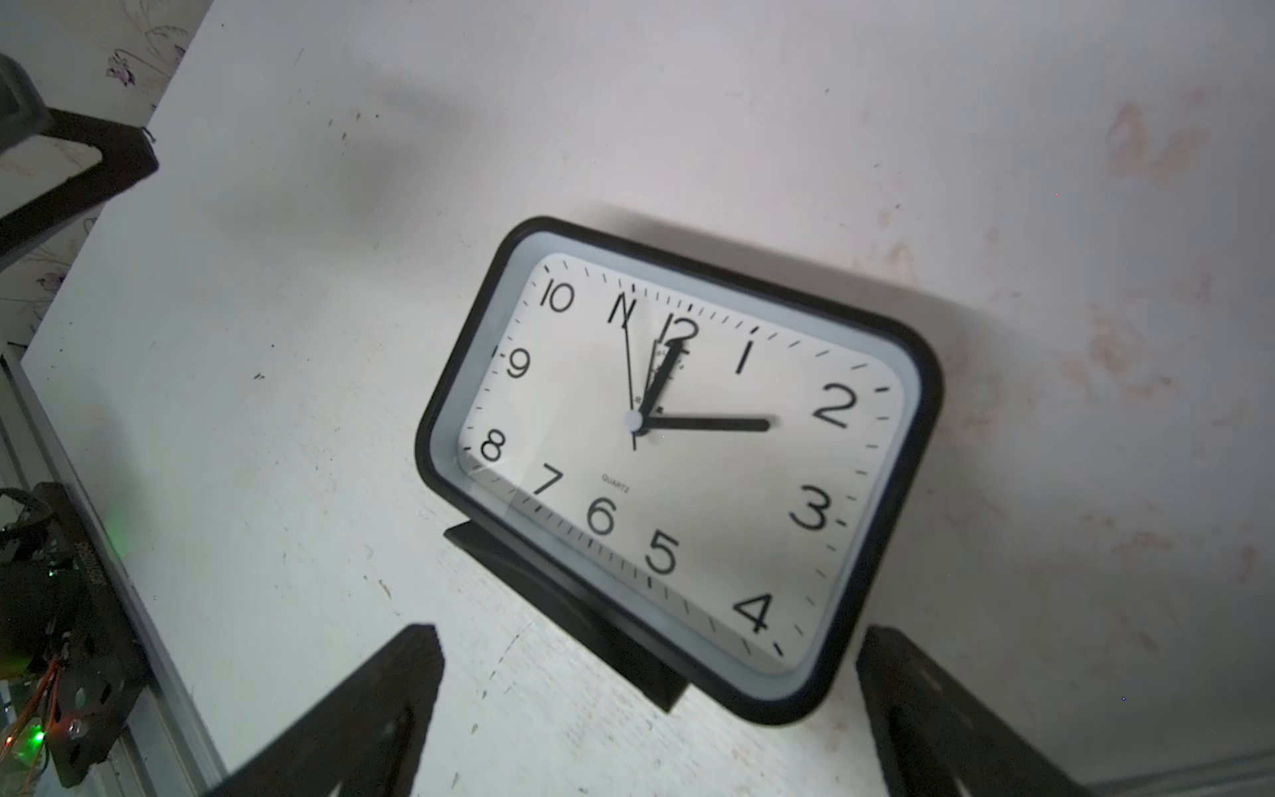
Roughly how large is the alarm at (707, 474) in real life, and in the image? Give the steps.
True span: about 14.7 cm
Edge pixels: (443, 371), (885, 544)
Span in the image = sqrt((885 - 443)^2 + (544 - 371)^2) = 475 px
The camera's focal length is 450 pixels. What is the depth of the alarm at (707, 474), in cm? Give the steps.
Distance from the camera = focal length * true span / span in the image = 450 * 14.7 / 475 = 13.9 cm
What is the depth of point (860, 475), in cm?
11.1
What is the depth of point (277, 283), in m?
0.280
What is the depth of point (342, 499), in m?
0.222
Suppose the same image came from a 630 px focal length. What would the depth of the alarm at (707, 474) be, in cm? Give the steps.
Distance from the camera = focal length * true span / span in the image = 630 * 14.7 / 475 = 19.5 cm
